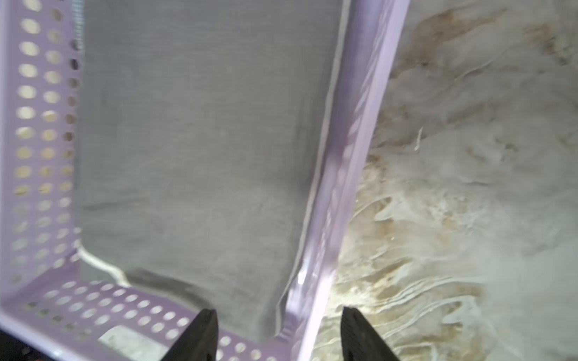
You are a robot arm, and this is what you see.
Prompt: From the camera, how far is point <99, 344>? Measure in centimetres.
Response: approximately 17.2 cm

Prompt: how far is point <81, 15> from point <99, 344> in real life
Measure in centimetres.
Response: approximately 23.2 cm

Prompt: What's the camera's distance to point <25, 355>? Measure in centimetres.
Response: approximately 27.3 cm

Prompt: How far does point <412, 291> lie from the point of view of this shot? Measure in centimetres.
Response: approximately 19.7 cm

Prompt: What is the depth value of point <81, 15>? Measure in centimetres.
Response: approximately 17.4 cm

